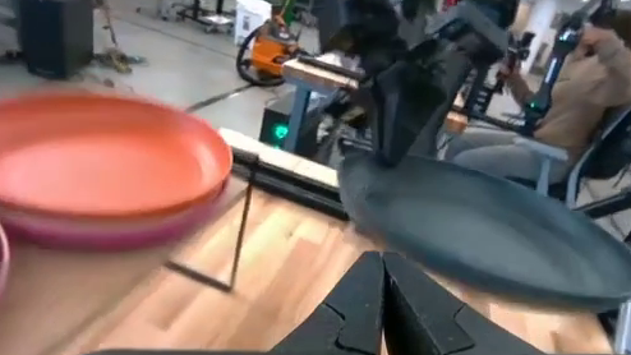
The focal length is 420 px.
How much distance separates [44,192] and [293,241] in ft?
1.173

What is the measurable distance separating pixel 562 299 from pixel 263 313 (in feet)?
1.177

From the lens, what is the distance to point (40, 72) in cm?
320.9

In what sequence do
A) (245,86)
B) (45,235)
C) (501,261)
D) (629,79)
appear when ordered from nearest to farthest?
(501,261) < (45,235) < (629,79) < (245,86)

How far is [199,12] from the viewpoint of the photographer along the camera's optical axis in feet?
18.320

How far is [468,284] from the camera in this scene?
19.0cm

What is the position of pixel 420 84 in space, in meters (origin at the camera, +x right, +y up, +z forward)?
(0.088, 0.077, 0.343)

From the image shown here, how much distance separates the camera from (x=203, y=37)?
533.6cm

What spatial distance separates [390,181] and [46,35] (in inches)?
139.54

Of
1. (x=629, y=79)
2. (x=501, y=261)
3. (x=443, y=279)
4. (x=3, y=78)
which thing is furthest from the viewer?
(x=3, y=78)

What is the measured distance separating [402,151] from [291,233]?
0.340m

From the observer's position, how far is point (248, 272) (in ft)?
1.766

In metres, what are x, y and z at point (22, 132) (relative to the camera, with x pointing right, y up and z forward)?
(-0.239, 0.036, 0.357)

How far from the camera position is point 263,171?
30.37 inches

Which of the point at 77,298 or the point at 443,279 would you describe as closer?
the point at 443,279

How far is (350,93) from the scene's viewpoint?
384 mm

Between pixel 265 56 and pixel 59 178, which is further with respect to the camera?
pixel 265 56

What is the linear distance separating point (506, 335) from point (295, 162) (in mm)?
788

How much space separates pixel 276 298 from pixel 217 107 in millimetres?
3028

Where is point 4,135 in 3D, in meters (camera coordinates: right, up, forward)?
(-0.243, 0.032, 0.344)

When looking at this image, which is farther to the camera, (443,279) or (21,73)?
(21,73)

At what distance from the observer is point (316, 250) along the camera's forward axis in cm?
61.5

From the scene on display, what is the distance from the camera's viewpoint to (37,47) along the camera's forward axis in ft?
10.333
